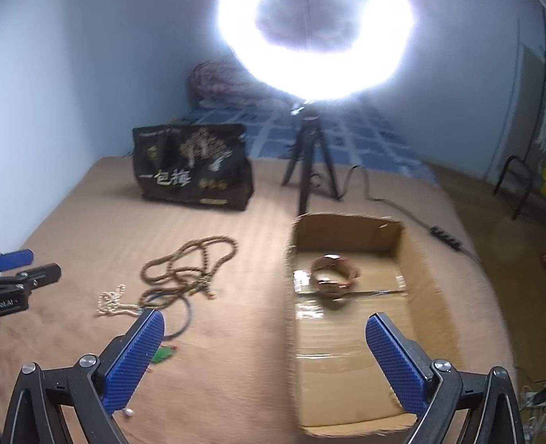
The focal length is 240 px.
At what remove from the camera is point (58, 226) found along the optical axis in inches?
15.31

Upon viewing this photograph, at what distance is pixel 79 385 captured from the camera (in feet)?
0.139

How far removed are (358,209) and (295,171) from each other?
0.179 m

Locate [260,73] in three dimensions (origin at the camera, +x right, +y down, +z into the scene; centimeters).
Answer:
(-1.6, -22.5, 31.9)

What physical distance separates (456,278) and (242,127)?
17.21 inches

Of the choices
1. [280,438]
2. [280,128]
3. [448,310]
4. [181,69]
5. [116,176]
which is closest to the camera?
[280,438]

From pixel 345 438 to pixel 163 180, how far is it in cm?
49.2

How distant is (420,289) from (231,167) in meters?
0.341

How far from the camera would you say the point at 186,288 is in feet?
0.991

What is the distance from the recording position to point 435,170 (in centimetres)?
145.6

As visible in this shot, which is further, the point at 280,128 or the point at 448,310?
the point at 280,128

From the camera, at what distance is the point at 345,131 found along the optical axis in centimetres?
87.4

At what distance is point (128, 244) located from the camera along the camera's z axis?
0.363 metres

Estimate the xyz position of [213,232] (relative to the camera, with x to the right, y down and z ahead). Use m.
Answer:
(-0.098, 0.017, 0.392)

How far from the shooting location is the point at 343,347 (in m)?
0.239

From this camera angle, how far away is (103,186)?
20.07 inches

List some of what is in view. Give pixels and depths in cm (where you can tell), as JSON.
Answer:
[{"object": "leather band", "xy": [333, 277]}, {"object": "box", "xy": [411, 249], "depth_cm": 29.9}]

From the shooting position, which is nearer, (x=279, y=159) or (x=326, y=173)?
(x=326, y=173)
